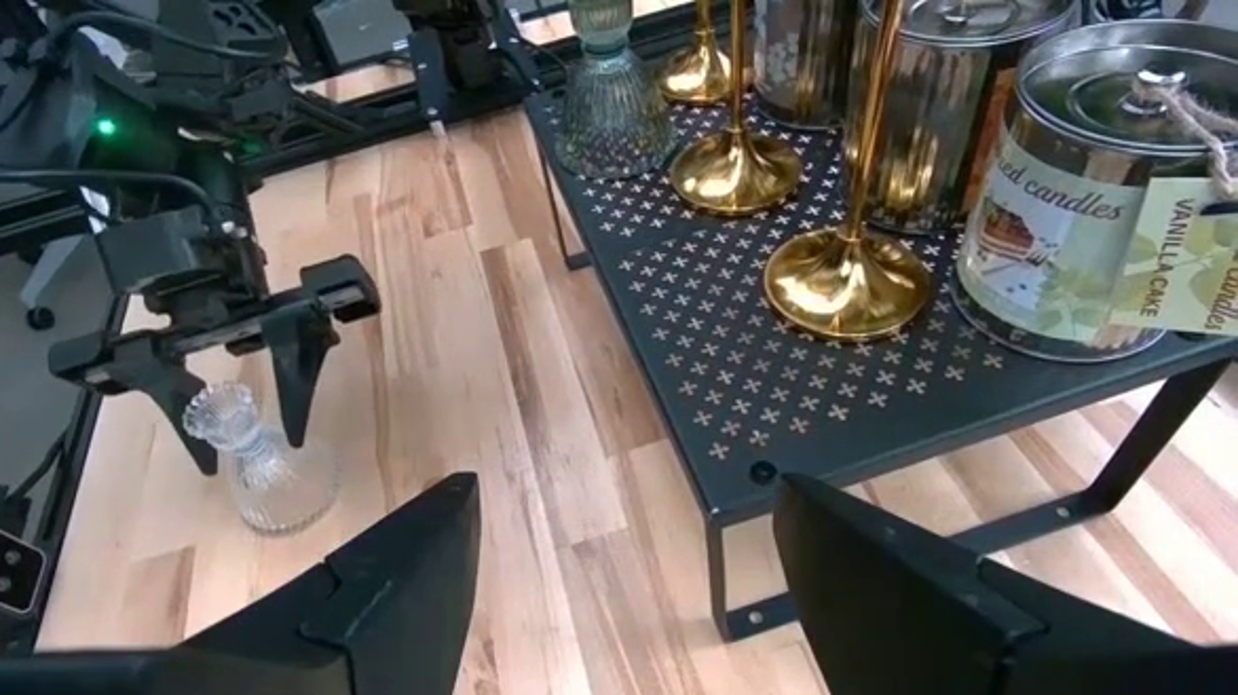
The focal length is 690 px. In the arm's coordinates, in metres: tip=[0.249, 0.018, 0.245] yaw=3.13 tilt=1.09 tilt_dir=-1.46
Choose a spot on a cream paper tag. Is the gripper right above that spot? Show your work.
Cream paper tag: pixel (1175, 294)
Where the gripper would land: below the image
Error right in the image: about 0.159 m
Error up in the image: about 0.100 m
Image right, in the arm's axes = (cos(yaw), sin(yaw)) = (cos(3.13), sin(3.13)) = (-1.000, 0.012)
Image up, in the arm's axes = (-sin(yaw), cos(yaw)) = (-0.012, -1.000)
Move = error right * image right + error up * image up = 0.159 * (-1.000, 0.012) + 0.100 * (-0.012, -1.000) = (-0.160, -0.098) m
New position = tip + move = (0.249, 0.018) + (-0.160, -0.098) = (0.089, -0.080) m
Length of the move = sqrt((-0.160)^2 + (-0.098)^2) = 0.188 m
Lined up (within 0.02 m)? 0.188 >= 0.02, so no
